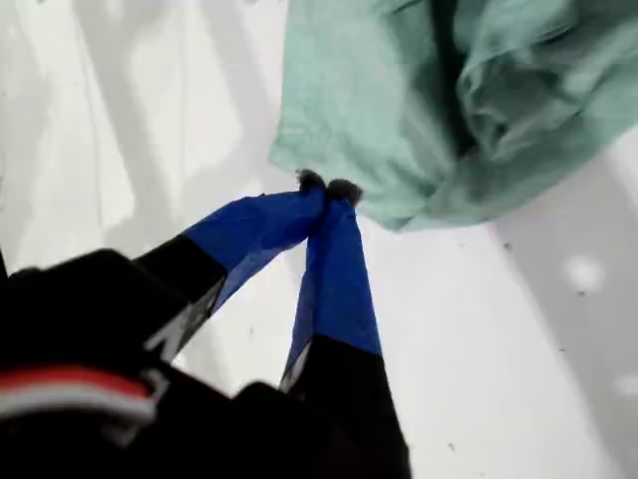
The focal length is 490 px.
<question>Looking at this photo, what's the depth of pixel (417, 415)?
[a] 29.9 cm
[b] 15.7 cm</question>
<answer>[a] 29.9 cm</answer>
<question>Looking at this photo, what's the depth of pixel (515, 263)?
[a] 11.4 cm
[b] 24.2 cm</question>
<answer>[b] 24.2 cm</answer>
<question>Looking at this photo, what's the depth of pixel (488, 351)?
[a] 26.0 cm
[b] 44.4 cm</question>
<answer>[a] 26.0 cm</answer>
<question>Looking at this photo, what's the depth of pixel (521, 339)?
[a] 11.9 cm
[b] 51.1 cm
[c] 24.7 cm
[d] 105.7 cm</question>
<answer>[c] 24.7 cm</answer>
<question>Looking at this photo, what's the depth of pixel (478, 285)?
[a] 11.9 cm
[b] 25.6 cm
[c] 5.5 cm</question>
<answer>[b] 25.6 cm</answer>
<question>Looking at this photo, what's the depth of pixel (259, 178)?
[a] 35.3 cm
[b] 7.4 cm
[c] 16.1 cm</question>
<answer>[a] 35.3 cm</answer>
